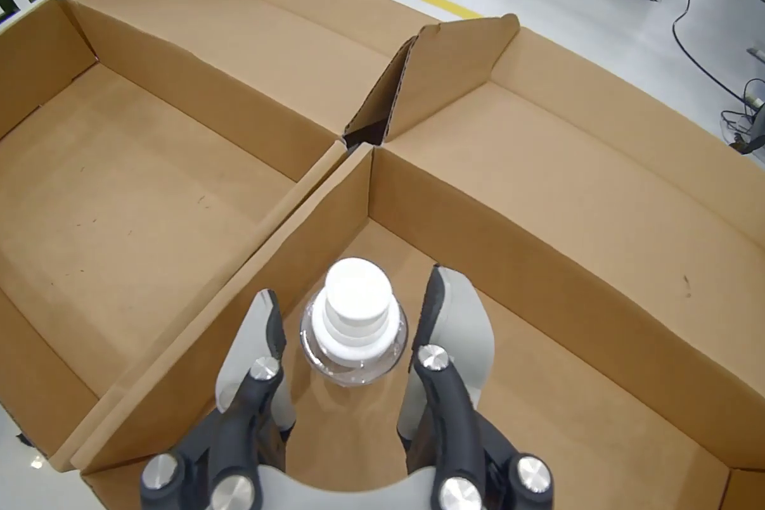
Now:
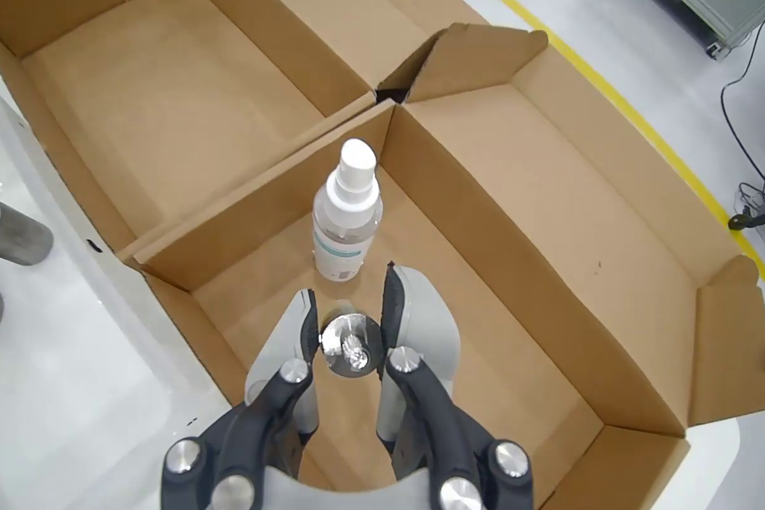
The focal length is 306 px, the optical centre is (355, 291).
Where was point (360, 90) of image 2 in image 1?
[326, 141]
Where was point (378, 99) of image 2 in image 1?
[350, 146]
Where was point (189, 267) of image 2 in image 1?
[157, 432]
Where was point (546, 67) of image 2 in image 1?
[525, 50]
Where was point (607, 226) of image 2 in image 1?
[665, 219]
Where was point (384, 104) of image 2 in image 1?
[360, 151]
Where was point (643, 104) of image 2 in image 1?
[603, 63]
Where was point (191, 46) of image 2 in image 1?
[120, 138]
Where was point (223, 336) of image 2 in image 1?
hidden
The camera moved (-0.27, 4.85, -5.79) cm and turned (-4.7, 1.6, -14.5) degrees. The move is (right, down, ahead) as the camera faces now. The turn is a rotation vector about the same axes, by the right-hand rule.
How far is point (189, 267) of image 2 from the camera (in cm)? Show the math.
Same point in image 1: (157, 432)
Lens distortion: small
With the camera's turn undone = (157, 432) rotated by (4.7, -1.6, 14.5) degrees = (124, 351)
Parallax in y = 351 - 267 = 84 px
Pixels from centre = 351 - 291 = 60 px
Depth = (focal length · move down - pixels from centre · move ahead) / parallax = (306 · 4.85 - 60 · (-5.79)) / 84 = (1484.1 - (-347.4)) / 84 = 1831.5 / 84 = 21.8 cm
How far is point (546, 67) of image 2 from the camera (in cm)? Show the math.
Same point in image 1: (525, 50)
Lens distortion: too large to triangulate
Estimated depth ≈ 31.5 cm
